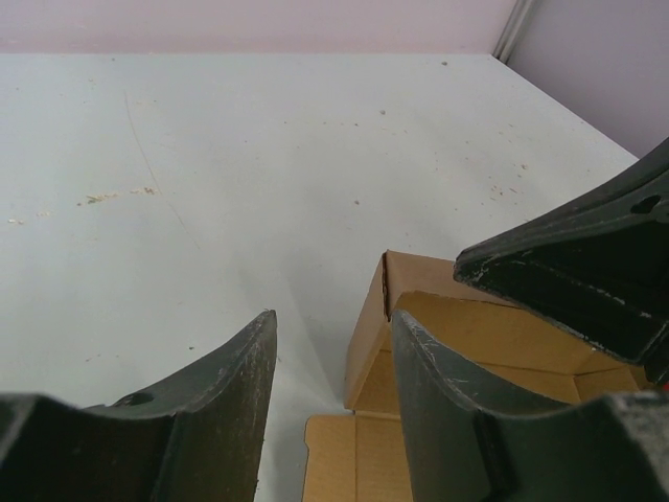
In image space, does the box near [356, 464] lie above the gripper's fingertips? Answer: No.
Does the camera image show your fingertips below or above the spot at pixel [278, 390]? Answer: The fingertips appear above the spot at pixel [278, 390] in the camera image.
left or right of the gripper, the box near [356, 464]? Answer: It's right for the box near [356, 464].
